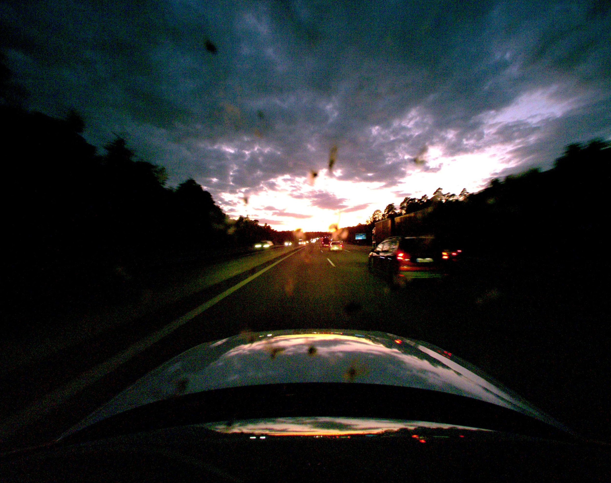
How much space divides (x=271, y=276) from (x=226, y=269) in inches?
76.1

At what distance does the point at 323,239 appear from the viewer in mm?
64850

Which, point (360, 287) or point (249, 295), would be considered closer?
point (249, 295)

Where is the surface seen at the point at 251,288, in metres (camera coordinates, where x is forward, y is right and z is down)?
(7.96, -1.83, 1.54)

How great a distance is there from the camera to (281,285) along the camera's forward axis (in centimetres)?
826

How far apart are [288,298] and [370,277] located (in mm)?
4682

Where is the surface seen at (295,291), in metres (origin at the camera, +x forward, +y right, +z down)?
(7.29, -0.31, 1.51)

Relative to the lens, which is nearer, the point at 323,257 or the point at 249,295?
the point at 249,295

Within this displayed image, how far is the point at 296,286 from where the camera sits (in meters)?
8.03

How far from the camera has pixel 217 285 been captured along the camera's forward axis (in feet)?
28.3

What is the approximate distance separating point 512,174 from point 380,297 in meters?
64.4

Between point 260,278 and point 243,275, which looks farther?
point 243,275

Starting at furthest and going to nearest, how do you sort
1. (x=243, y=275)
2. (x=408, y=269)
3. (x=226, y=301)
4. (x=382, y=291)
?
(x=243, y=275) > (x=382, y=291) > (x=408, y=269) > (x=226, y=301)

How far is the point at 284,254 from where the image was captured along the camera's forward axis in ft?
93.0

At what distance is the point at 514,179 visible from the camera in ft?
150

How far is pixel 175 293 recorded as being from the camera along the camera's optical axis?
6.28 meters

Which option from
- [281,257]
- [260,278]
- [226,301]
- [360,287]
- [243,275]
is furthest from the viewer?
[281,257]

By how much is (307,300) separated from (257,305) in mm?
1296

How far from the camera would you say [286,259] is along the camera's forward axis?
2062cm

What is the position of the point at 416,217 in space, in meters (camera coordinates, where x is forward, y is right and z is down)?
(19.94, 9.45, -1.99)

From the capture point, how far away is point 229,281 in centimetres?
936

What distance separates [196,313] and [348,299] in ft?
12.0

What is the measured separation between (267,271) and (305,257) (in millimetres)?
10694
